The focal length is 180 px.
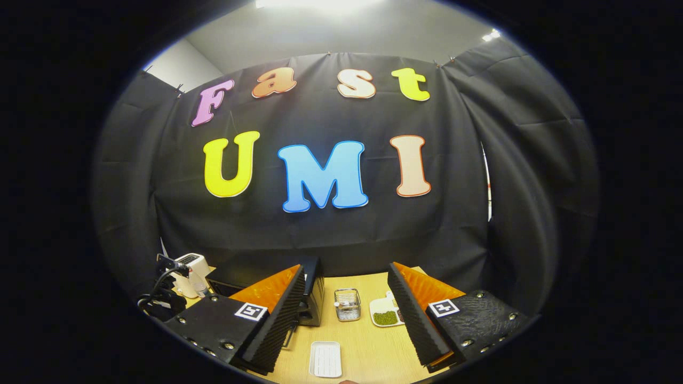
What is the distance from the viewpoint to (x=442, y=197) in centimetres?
67.8

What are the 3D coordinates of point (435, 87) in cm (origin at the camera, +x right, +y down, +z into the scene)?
(51.0, -67.6, 64.4)

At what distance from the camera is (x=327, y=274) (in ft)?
2.178

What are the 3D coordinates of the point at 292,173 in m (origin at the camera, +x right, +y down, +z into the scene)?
(-0.197, -0.100, 0.650)

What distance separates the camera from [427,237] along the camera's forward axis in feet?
2.235

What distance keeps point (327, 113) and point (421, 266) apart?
89.3 cm

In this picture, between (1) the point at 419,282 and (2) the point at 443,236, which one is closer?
(1) the point at 419,282

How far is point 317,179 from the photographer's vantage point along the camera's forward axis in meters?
0.658

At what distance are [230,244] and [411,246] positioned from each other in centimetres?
81.8

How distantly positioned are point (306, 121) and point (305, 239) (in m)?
0.558

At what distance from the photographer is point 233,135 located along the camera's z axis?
60.8 centimetres

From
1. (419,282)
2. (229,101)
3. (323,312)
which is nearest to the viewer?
(419,282)

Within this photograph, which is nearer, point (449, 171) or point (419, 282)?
point (419, 282)

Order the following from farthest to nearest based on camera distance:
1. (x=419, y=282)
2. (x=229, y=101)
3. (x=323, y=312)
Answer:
(x=229, y=101), (x=323, y=312), (x=419, y=282)

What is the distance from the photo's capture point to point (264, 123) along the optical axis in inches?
24.64

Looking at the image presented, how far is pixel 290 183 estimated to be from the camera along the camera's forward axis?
651mm

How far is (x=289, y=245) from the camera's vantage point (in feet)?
2.157

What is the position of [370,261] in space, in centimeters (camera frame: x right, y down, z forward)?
(11.9, 31.8, 67.1)

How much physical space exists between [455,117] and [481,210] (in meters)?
0.528

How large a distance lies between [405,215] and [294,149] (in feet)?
1.799

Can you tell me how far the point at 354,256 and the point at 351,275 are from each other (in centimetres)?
10.6

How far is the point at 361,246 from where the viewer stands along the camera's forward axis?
669mm
